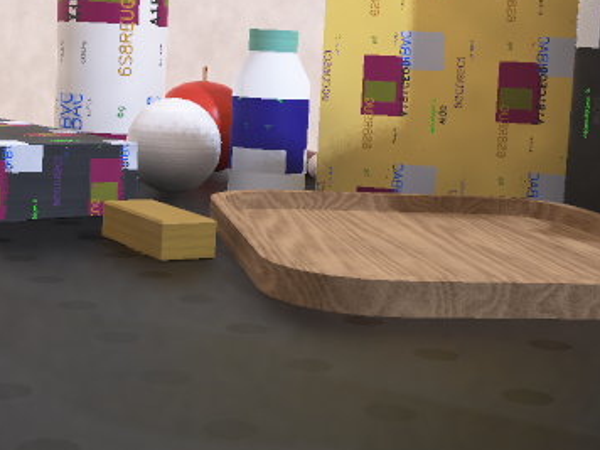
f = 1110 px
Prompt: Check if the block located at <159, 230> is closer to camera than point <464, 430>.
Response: No

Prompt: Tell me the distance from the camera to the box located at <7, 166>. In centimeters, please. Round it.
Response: 52

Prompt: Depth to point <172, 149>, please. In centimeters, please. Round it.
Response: 63

